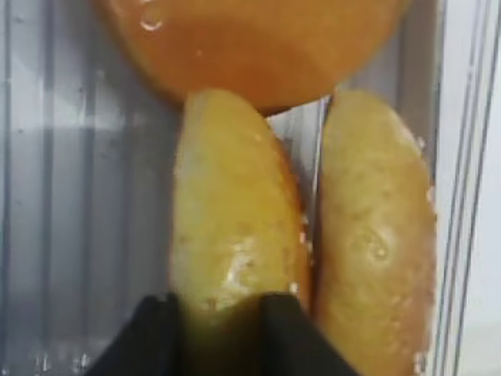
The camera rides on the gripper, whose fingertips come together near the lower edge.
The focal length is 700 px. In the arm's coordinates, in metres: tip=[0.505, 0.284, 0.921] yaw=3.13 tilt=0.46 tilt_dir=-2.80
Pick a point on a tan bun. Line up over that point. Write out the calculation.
Tan bun: at (231, 215)
Where the gripper would land: (216, 371)
Offset right in the picture ≈ 0.006 m
Offset up in the picture ≈ 0.026 m
Picture right, in the arm's axes = (cos(yaw), sin(yaw)) = (cos(3.13), sin(3.13)) = (-1.000, 0.012)
Picture up, in the arm's axes = (-sin(yaw), cos(yaw)) = (-0.012, -1.000)
Move = offset right * picture right + offset up * picture up = 0.006 * (-1.000, 0.012) + 0.026 * (-0.012, -1.000) = (-0.006, -0.026) m
Target = tip + move = (0.505, 0.284) + (-0.006, -0.026) = (0.499, 0.258) m
Length of the move = sqrt((-0.006)^2 + (-0.026)^2) = 0.027 m
Lined up before the move (within 0.02 m)? 0.027 >= 0.02, so no
